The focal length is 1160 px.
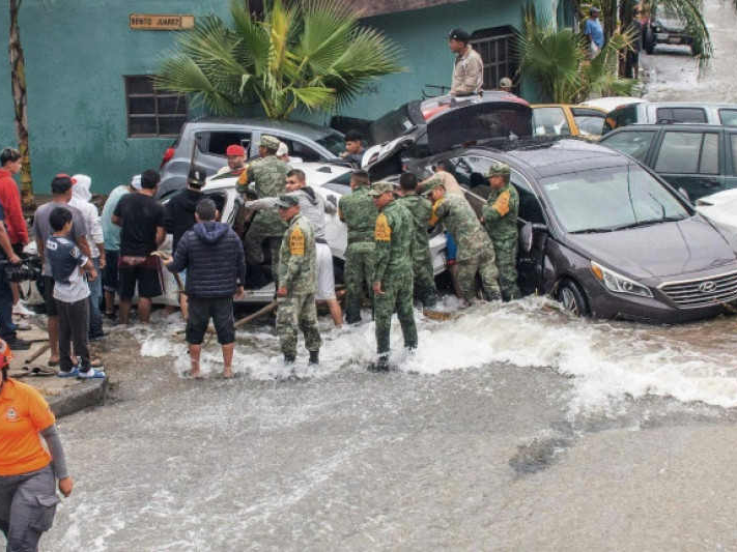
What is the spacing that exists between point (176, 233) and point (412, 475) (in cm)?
474

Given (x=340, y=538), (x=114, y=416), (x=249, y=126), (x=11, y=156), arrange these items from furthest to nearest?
(x=249, y=126)
(x=11, y=156)
(x=114, y=416)
(x=340, y=538)

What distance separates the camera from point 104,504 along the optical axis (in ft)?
24.7

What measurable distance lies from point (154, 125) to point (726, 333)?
1176cm

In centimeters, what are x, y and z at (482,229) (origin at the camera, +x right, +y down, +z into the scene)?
(117, -48, 1193)

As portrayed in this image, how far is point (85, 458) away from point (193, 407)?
1.32 meters

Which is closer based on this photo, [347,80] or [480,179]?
[480,179]

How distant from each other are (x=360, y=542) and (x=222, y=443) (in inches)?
81.7

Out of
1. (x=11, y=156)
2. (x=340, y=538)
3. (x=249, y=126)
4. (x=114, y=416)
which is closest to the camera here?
(x=340, y=538)

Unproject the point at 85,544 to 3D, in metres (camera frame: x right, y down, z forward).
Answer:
(-1.70, 1.61, 6.98)

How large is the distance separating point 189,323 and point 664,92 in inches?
902

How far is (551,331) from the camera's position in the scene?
35.2 ft

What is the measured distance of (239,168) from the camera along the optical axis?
1290cm

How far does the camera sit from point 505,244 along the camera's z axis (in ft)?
39.1

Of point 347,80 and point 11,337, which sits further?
point 347,80

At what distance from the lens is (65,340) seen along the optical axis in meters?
10.0

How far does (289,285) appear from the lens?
1026 cm

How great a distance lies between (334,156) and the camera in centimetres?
1549

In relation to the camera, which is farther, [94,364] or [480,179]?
[480,179]

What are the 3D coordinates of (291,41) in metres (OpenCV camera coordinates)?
(-1.21, -3.70, 18.29)

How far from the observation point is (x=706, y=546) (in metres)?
6.61

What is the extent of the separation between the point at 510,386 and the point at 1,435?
15.6 feet

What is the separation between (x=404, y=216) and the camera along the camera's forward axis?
10474mm
